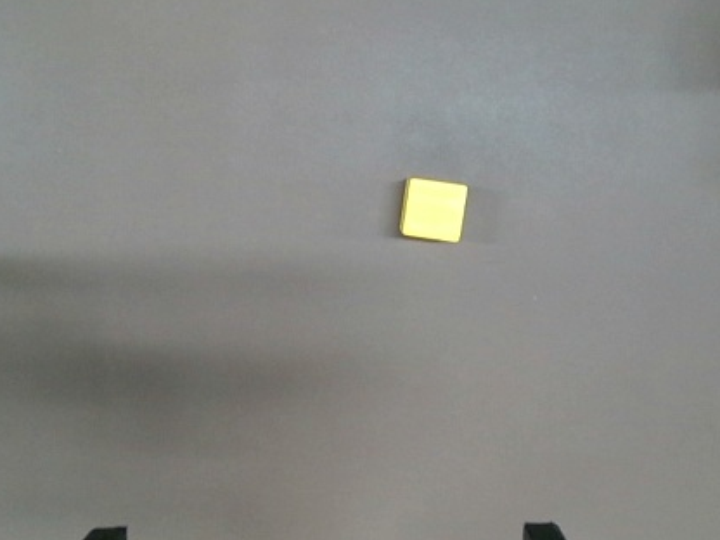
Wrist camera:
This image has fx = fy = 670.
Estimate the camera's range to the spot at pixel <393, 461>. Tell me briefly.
Roughly 0.659 m.

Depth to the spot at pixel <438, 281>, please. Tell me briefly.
Approximately 0.631 m.

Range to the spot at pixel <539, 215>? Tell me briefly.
0.620 m from the camera.

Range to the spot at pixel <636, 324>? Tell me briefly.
The camera is 0.633 m from the spot at pixel <636, 324>.

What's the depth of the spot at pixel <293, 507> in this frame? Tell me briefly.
Maybe 0.668 m.

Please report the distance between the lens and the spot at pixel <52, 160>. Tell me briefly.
Roughly 0.620 m from the viewpoint.

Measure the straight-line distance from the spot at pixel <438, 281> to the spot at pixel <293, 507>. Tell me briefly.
Looks like 0.272 m.

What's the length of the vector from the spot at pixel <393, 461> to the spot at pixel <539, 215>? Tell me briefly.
Approximately 0.277 m.

